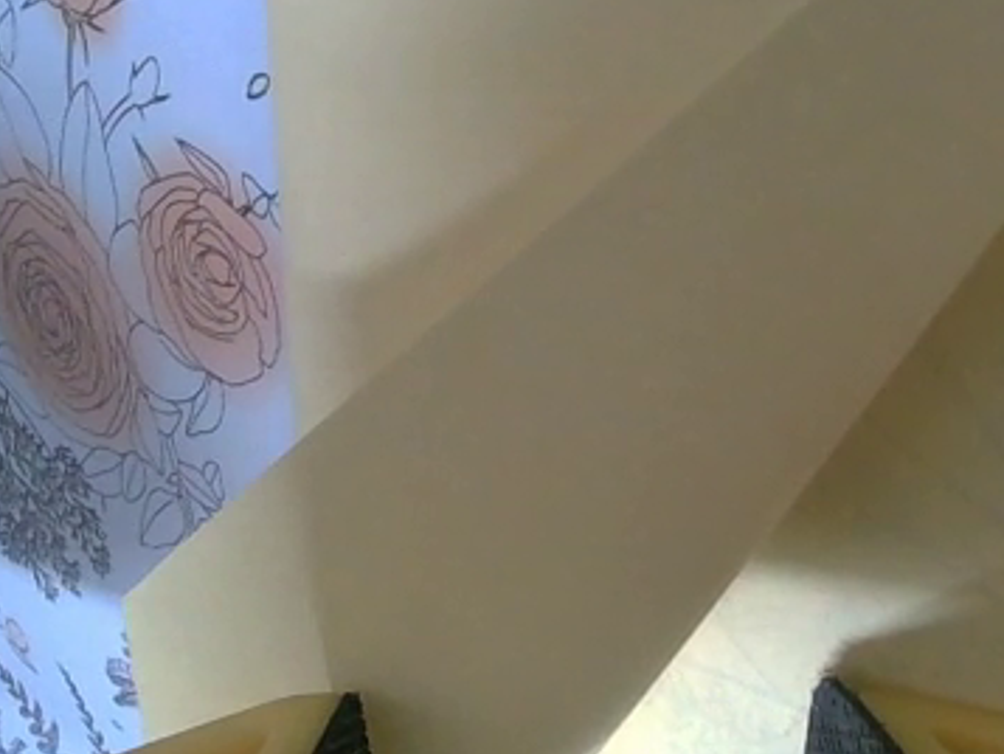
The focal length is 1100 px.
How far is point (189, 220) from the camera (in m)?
0.127
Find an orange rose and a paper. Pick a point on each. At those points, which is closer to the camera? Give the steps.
Orange rose: pixel (60, 308), depth ≈ 15.4 cm
Paper: pixel (499, 538), depth ≈ 8.8 cm
Comparison: 8.8 < 15.4
Answer: paper
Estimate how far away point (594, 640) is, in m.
0.090
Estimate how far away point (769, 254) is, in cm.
7.3
